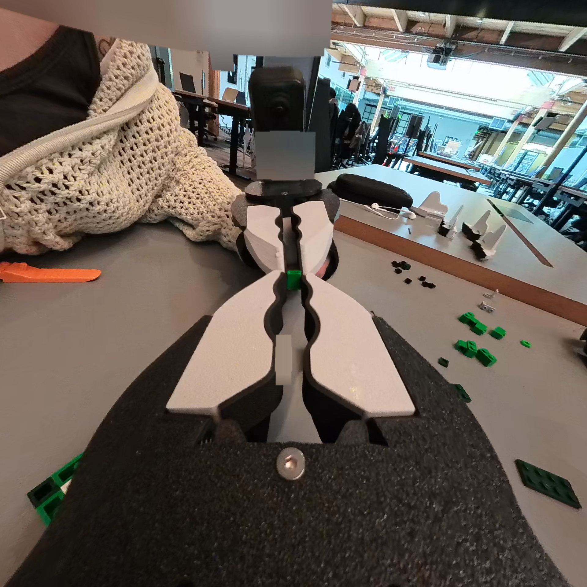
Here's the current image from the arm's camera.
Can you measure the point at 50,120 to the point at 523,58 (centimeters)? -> ~804.0 cm
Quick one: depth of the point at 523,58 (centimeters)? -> ~486.3 cm
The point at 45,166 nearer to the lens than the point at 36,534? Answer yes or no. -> no
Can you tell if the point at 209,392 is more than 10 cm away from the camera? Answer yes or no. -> no
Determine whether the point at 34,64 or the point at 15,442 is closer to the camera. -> the point at 15,442
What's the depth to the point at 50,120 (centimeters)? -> ~18.6 cm
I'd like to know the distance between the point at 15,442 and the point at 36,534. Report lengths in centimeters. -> ~4.8 cm
